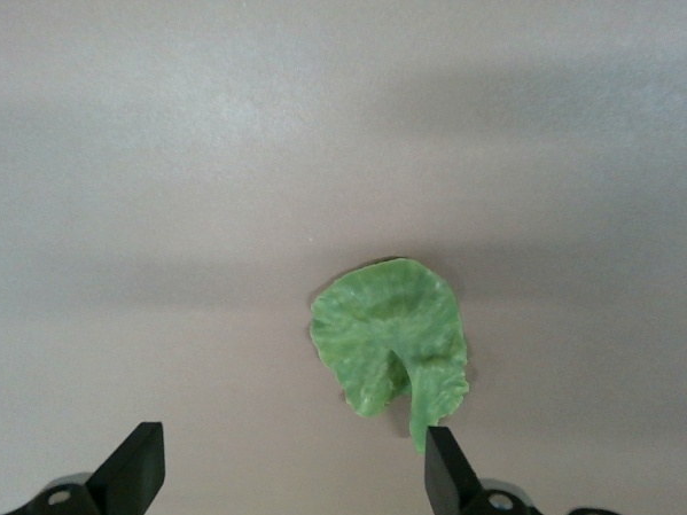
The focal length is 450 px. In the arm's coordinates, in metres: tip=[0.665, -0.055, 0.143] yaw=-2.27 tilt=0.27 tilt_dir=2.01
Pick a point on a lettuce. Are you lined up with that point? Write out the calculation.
Lettuce: at (391, 336)
Going straight down, the gripper lands at: (332, 302)
Gap right in the picture ≈ 0.040 m
Gap up in the picture ≈ -0.023 m
Picture right, in the arm's axes = (cos(yaw), sin(yaw)) = (cos(-2.27), sin(-2.27)) = (-0.644, -0.765)
Picture up, in the arm's axes = (-sin(yaw), cos(yaw)) = (0.765, -0.644)
Move = gap right * picture right + gap up * picture up = 0.040 * (-0.644, -0.765) + (-0.023) * (0.765, -0.644) = (-0.043, -0.016) m
Target = tip + move = (0.665, -0.055) + (-0.043, -0.016) = (0.622, -0.071) m
Length of the move = sqrt((-0.043)^2 + (-0.016)^2) = 0.046 m
Lined up (within 0.02 m)? 0.046 >= 0.02, so no
